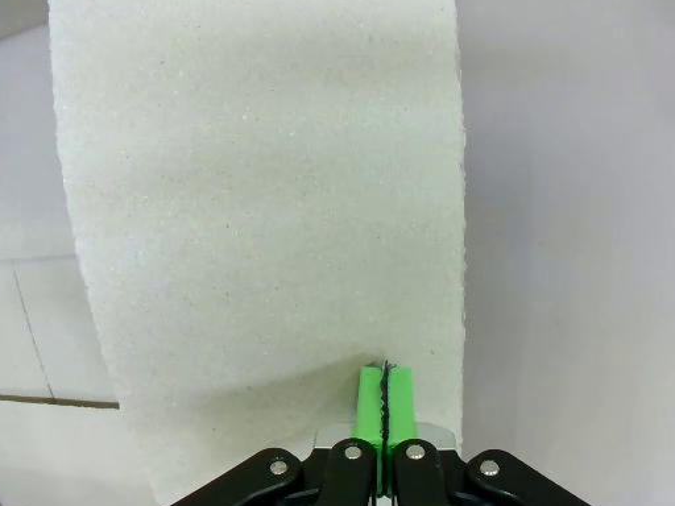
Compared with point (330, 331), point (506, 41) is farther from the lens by 5.6 centimetres.
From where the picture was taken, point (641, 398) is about 24.6 centimetres away.
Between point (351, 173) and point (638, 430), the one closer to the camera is point (351, 173).
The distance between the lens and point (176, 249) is 12.8 centimetres.
